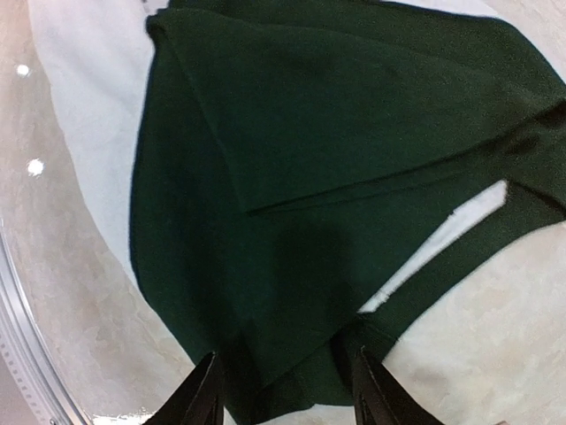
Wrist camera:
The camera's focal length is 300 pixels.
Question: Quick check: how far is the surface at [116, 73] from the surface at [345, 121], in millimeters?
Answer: approx. 164 mm

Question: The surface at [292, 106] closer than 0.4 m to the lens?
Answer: yes

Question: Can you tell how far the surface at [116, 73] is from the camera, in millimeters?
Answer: approx. 179 mm

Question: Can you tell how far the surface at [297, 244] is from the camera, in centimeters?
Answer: approx. 15.8 cm

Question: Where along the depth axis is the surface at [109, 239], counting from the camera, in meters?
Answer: approx. 0.182 m

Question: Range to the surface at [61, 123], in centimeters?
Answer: approx. 18.9 cm

